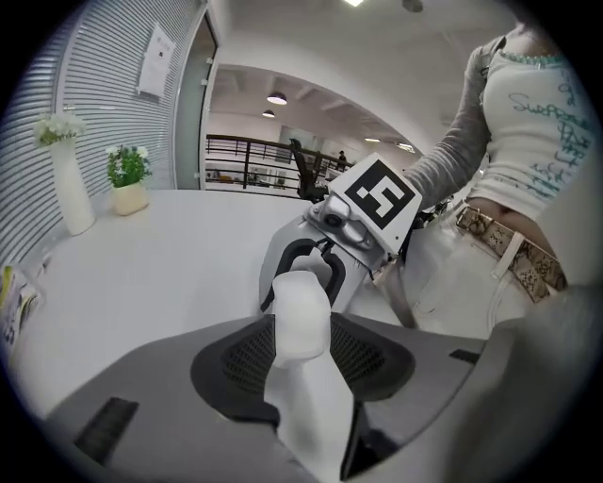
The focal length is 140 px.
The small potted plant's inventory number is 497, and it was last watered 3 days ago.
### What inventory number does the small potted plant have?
The small potted plant's inventory number is 497.

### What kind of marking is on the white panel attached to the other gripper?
A black-and-white square marker

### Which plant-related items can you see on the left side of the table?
A vase of flowers and a potted plant

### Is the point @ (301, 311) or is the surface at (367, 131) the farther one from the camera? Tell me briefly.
The surface at (367, 131) is further.

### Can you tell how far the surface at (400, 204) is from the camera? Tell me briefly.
Somewhere near 11.1 centimeters.

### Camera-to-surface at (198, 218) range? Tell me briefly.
I'd say 30.6 centimeters.

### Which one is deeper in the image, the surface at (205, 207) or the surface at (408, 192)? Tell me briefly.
The surface at (205, 207), I'd say.

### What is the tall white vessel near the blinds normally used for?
It is normally used for holding flowers.

